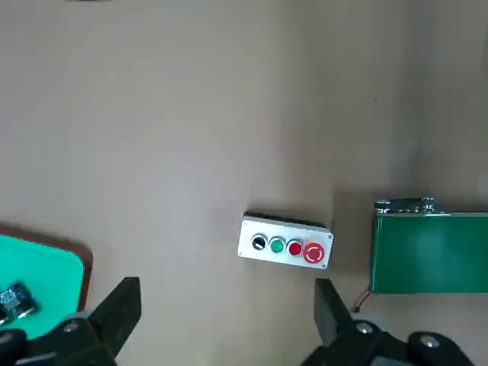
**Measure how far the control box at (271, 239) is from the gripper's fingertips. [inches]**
That's about 15.4 inches.

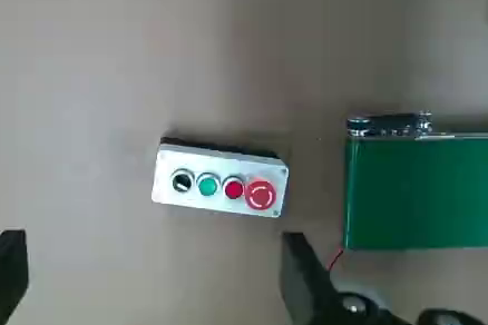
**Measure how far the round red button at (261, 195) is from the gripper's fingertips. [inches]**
That's about 15.8 inches.

